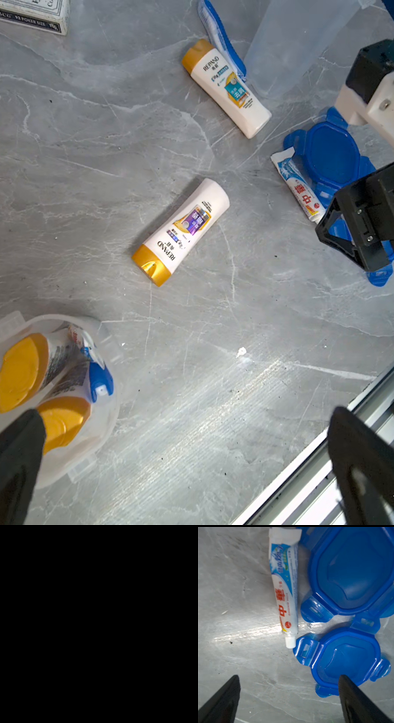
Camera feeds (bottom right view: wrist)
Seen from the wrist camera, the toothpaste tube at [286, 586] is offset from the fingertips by 0.004 meters left.
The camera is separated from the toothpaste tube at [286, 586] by 0.111 meters.
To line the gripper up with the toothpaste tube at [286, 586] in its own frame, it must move 0.056 meters up.
